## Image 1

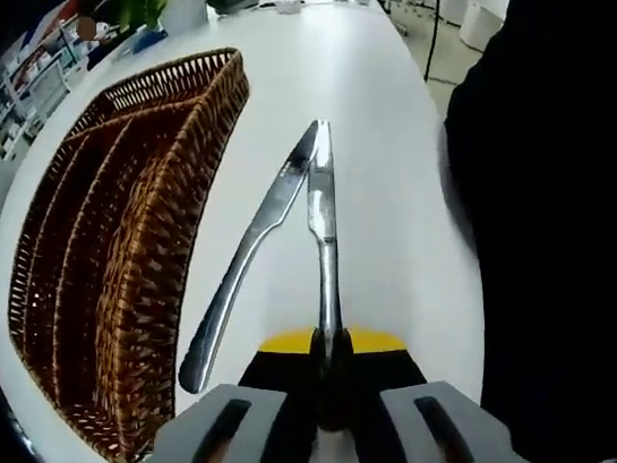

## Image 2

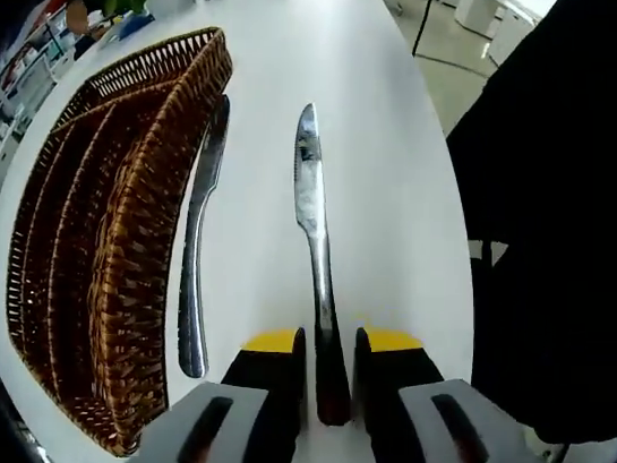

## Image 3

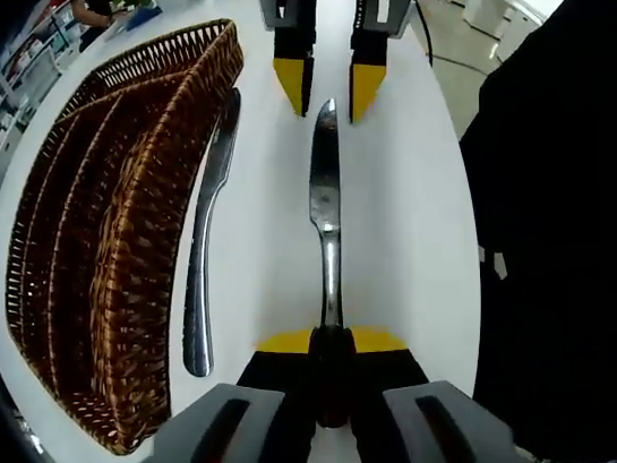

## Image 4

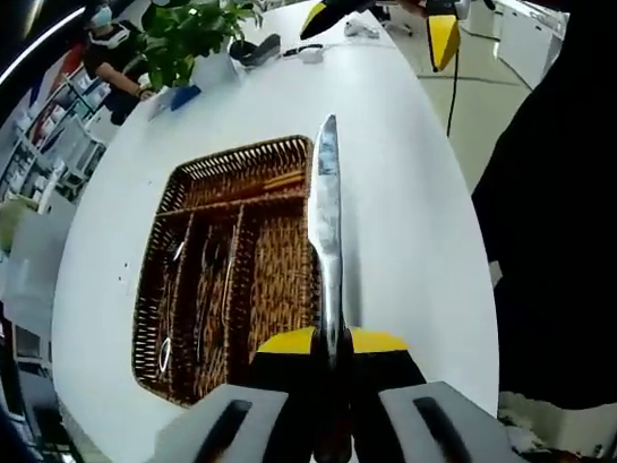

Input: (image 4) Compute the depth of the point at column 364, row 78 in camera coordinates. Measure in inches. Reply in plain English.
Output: The depth of the point at column 364, row 78 is 16.4 inches.
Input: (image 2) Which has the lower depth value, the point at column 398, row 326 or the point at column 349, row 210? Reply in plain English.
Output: The point at column 398, row 326 and the point at column 349, row 210 differ in depth, and the closer of them is the point at column 398, row 326.
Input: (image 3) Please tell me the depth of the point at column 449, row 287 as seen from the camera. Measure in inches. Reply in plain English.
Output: From the lens, the point at column 449, row 287 is about 4.9 inches away.
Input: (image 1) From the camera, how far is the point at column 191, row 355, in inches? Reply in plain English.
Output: The distance between the lens and the point at column 191, row 355 is 4.7 inches.
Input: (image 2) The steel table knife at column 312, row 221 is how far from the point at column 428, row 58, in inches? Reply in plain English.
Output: The steel table knife at column 312, row 221 lies at a distance from the point at column 428, row 58 of about 76.7 inches.
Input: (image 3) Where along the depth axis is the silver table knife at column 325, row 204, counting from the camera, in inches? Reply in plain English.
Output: Looking through the camera, the silver table knife at column 325, row 204 is about 5.4 inches away.
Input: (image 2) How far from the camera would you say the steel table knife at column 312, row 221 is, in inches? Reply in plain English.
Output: The estimated depth of the steel table knife at column 312, row 221 from the camera is 5.5 inches.
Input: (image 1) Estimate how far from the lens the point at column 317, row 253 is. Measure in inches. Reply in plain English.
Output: From the lens, the point at column 317, row 253 is about 5.6 inches away.
